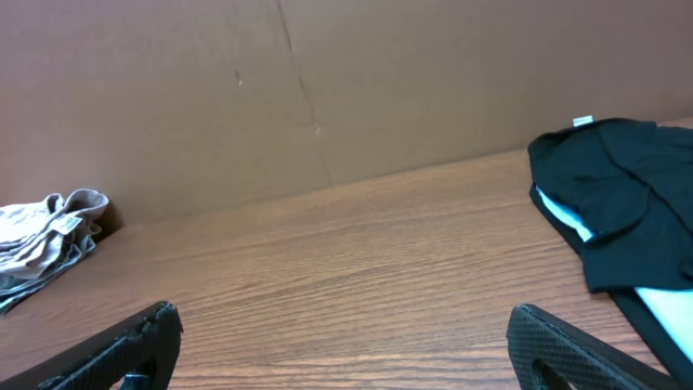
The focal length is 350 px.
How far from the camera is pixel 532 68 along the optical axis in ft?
1.73

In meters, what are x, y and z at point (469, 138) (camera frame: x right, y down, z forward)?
(0.211, -0.093, 0.588)

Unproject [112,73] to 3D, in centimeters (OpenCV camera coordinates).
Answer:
(-38.6, -20.1, 58.2)

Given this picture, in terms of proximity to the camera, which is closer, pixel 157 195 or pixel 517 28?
pixel 517 28

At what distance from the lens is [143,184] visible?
2.271ft

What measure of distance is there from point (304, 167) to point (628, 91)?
53.0cm

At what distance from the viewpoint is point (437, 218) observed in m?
0.47

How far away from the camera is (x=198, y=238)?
1.979ft

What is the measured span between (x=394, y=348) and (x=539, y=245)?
193mm

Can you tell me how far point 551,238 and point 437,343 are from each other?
181mm

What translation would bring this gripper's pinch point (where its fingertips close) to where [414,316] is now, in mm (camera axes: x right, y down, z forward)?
(67, 81, 235)

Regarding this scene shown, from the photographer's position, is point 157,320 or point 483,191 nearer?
point 157,320

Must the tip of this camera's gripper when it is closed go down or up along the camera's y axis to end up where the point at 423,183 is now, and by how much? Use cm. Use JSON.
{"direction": "up", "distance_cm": 5.1}

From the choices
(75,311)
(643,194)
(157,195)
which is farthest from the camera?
(157,195)

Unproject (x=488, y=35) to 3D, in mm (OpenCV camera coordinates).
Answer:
(212, -230, 508)

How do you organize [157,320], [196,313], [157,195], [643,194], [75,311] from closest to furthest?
[157,320]
[643,194]
[196,313]
[75,311]
[157,195]

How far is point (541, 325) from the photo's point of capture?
8.0 cm

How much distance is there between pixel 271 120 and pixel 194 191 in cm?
22.5

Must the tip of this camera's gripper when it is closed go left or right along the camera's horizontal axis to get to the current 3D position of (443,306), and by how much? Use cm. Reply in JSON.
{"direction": "right", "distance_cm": 9.5}

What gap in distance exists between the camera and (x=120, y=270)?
57.5 cm

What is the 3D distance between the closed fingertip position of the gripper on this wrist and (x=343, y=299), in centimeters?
29.2

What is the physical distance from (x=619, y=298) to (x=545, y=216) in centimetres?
14.0

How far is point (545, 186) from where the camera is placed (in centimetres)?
43.2

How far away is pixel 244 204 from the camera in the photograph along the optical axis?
69.0cm

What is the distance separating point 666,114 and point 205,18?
728mm

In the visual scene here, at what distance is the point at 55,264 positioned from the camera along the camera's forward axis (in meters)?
0.62

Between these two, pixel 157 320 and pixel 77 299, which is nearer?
pixel 157 320
